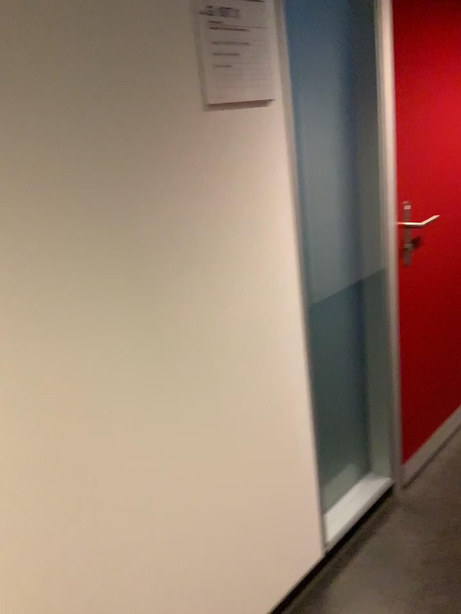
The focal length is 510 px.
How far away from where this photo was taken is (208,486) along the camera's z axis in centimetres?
127

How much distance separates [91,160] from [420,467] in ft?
6.24

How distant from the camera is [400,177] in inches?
70.7

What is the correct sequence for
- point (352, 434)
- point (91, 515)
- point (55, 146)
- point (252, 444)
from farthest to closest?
1. point (352, 434)
2. point (252, 444)
3. point (91, 515)
4. point (55, 146)

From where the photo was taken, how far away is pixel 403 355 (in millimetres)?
2012

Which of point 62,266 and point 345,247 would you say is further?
point 345,247

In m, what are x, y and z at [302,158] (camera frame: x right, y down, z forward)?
(0.21, -0.41, 1.50)

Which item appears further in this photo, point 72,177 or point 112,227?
point 112,227

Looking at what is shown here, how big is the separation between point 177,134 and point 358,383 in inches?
48.0

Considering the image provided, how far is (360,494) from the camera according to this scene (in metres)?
1.93

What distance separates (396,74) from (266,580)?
1.61 meters

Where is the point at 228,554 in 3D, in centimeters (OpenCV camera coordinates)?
(0, 67, 136)

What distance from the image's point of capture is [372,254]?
1740 mm

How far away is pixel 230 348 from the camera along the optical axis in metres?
1.25

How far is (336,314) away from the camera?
1.79m

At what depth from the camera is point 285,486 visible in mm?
1506

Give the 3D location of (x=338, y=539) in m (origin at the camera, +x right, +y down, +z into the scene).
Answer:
(0.38, 0.84, 1.80)

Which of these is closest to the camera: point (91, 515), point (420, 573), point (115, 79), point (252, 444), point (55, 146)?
point (55, 146)

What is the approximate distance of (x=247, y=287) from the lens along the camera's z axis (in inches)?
49.9

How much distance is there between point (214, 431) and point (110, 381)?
1.12ft

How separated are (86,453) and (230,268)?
0.51 metres

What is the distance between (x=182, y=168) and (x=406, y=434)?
5.17 feet

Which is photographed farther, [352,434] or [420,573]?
[352,434]
